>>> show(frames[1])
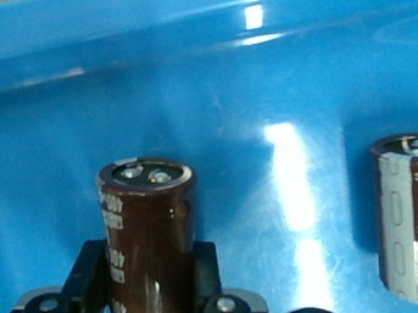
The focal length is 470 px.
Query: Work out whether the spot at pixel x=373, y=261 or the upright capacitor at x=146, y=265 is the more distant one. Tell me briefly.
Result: The spot at pixel x=373, y=261 is deeper.
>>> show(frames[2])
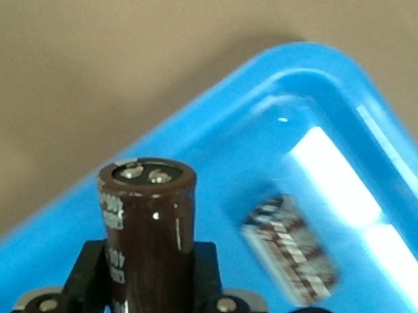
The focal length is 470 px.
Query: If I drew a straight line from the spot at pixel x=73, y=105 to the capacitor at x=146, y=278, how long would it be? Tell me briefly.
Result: Straight line: 5.2 in.
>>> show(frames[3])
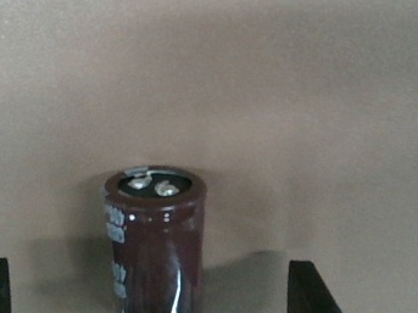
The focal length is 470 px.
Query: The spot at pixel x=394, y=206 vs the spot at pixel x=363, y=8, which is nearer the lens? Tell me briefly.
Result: It looks like the spot at pixel x=363, y=8 is nearer.
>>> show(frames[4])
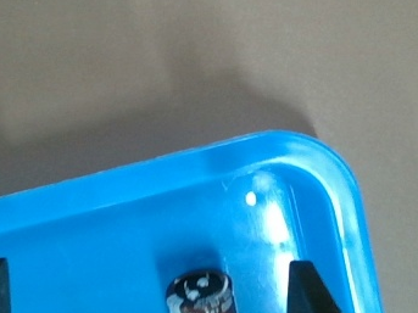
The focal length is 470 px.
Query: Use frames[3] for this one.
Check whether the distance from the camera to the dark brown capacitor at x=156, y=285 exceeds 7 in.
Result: no
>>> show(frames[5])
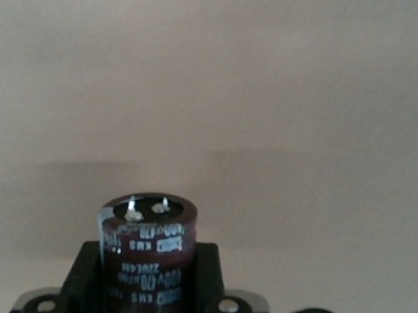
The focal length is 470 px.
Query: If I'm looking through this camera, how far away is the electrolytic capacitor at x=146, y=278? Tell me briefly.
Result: The electrolytic capacitor at x=146, y=278 sits about 5.2 in away.
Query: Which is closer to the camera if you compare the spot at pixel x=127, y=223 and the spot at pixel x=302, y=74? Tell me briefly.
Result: The closer one is the spot at pixel x=127, y=223.
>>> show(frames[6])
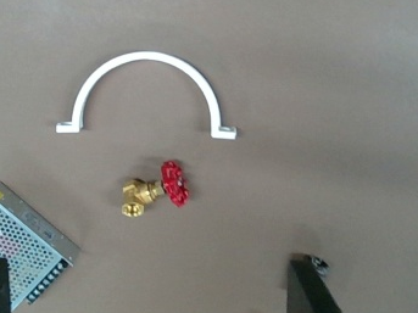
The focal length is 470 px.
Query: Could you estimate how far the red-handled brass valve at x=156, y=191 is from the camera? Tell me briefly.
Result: About 20.9 in from the camera.
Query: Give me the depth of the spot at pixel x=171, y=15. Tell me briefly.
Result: 19.8 in or so.
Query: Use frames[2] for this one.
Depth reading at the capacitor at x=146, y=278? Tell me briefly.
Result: Estimated at 5.3 in.
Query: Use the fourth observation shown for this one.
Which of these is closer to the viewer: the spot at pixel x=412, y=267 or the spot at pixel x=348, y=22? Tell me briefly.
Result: The spot at pixel x=348, y=22 is in front.
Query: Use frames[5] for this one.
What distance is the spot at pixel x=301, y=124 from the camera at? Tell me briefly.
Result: I'd say 7.7 in.
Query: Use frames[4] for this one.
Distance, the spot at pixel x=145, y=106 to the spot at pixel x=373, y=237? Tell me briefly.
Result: I'd say 4.9 in.
